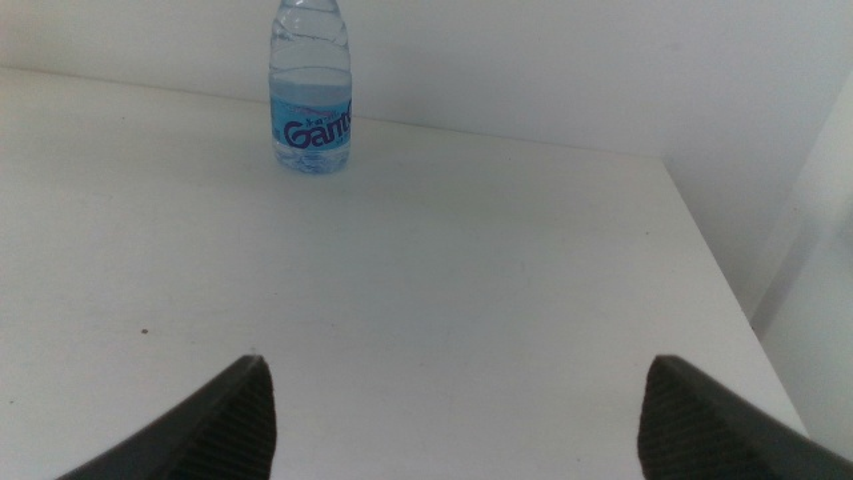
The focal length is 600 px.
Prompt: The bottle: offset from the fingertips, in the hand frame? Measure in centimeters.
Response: left by 9.7; up by 5.0; forward by 38.1

